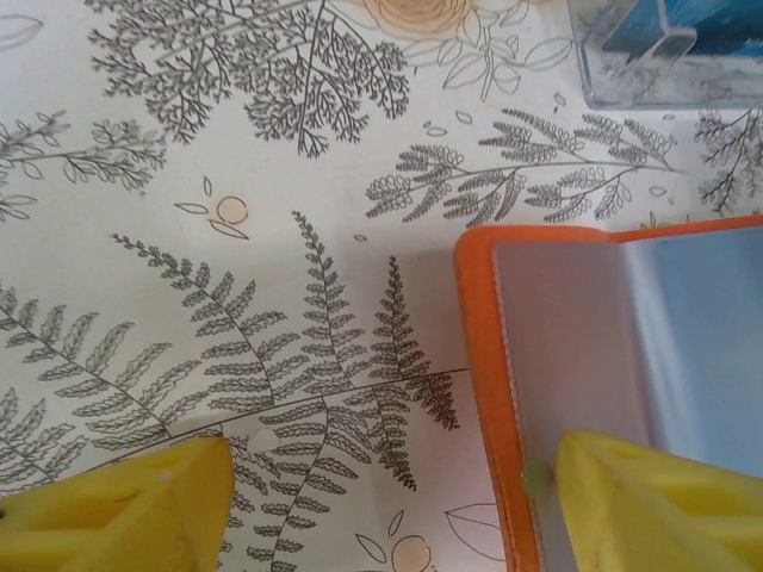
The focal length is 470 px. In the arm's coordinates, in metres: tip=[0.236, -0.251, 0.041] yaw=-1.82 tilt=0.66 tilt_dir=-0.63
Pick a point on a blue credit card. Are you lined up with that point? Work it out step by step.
Blue credit card: at (727, 24)
Where the gripper would land, going straight down: (364, 435)
Error right in the image ~ 0.115 m
Error up in the image ~ 0.124 m
Image right, in the arm's axes = (cos(yaw), sin(yaw)) = (cos(-1.82), sin(-1.82)) = (-0.247, -0.969)
Image up, in the arm's axes = (-sin(yaw), cos(yaw)) = (0.969, -0.247)
Move = error right * image right + error up * image up = 0.115 * (-0.247, -0.969) + 0.124 * (0.969, -0.247) = (0.092, -0.142) m
Goal = tip + move = (0.236, -0.251) + (0.092, -0.142) = (0.328, -0.393) m
Length of the move = sqrt(0.092**2 + (-0.142)**2) = 0.169 m
Lined up (within 0.02 m)? 0.169 >= 0.02, so no
